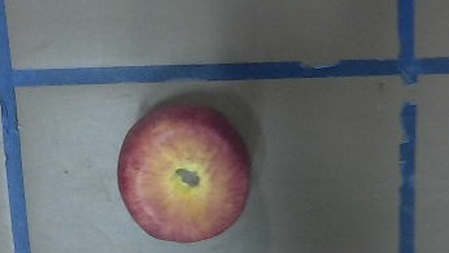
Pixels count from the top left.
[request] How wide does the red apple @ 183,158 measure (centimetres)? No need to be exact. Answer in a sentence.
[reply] I'd estimate 7 centimeters.
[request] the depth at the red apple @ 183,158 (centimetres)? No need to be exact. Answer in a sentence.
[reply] I'd say 31 centimeters.
